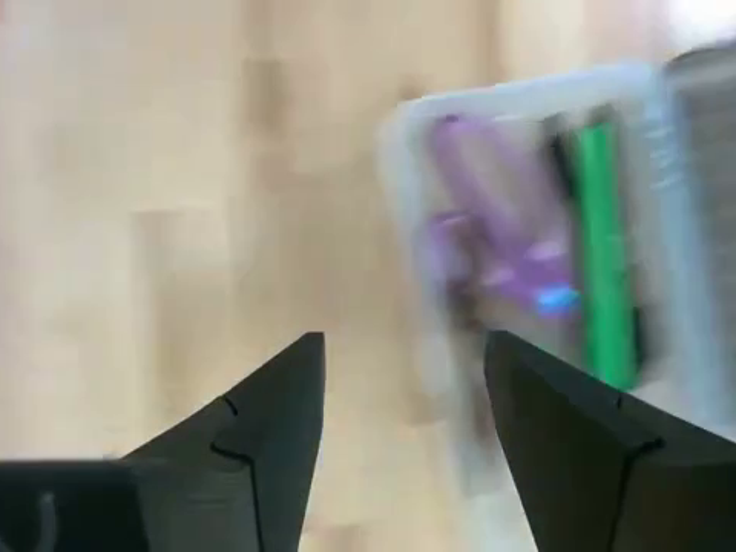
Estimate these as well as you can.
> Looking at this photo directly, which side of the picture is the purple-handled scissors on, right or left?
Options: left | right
right
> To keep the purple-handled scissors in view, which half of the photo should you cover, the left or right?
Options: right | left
left
